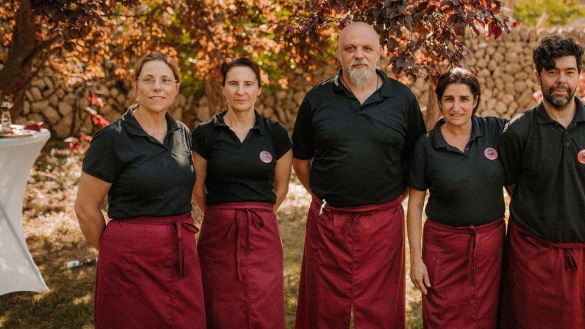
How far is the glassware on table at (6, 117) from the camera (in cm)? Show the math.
Edges: (6, 101), (6, 134)
Actual span ~ 24.3 cm
Span in pixels = 134 - 101 = 33 px
Focal length ~ 560 px
Depth = focal length * actual span / span in pixels = 560 * 24.3 / 33 = 412.4 cm
